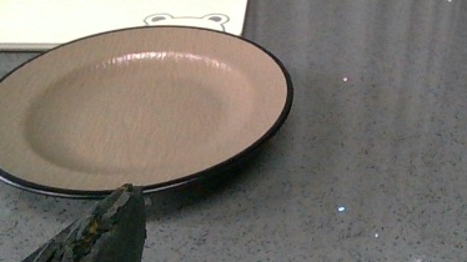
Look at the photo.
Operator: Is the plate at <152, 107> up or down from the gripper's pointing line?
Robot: Down.
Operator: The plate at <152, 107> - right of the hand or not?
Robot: No.
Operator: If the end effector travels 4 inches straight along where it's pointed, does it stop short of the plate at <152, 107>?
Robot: Yes.
